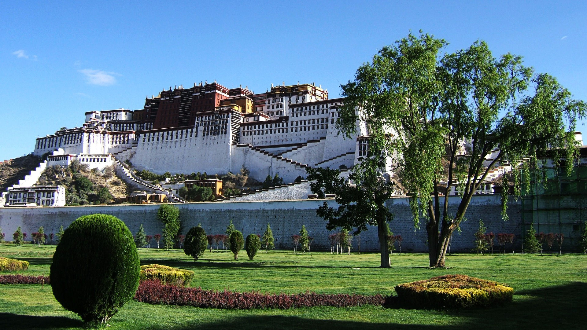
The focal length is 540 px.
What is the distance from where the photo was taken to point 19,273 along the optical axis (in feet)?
59.0

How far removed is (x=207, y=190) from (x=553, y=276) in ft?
186

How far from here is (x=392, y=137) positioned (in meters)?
22.5

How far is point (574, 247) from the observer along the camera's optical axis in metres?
34.1

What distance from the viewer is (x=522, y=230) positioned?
35.3 m

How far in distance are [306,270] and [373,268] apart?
9.13 feet

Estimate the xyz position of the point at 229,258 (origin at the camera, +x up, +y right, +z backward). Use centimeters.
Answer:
(-536, -367, -3094)

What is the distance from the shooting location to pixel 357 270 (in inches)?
802

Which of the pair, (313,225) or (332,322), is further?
(313,225)

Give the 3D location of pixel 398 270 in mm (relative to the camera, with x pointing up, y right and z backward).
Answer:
(-3951, 3928, -20281)

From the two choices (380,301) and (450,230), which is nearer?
(380,301)

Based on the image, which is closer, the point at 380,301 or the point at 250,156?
the point at 380,301

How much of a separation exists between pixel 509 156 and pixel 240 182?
57529 mm

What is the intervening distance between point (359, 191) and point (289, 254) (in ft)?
50.9

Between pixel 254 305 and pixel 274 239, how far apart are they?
33.1 m

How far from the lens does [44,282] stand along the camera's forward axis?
51.9 feet

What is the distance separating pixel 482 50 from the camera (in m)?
22.2

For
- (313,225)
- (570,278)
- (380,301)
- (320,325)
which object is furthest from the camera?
(313,225)

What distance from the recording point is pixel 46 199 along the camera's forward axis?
7694 cm

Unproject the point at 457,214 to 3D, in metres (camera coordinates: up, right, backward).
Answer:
(-2.07, 6.81, -22.42)

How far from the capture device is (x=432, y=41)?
23.0 metres

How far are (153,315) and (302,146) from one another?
67.8 meters

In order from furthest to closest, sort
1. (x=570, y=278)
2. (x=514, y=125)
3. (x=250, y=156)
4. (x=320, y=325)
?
1. (x=250, y=156)
2. (x=514, y=125)
3. (x=570, y=278)
4. (x=320, y=325)
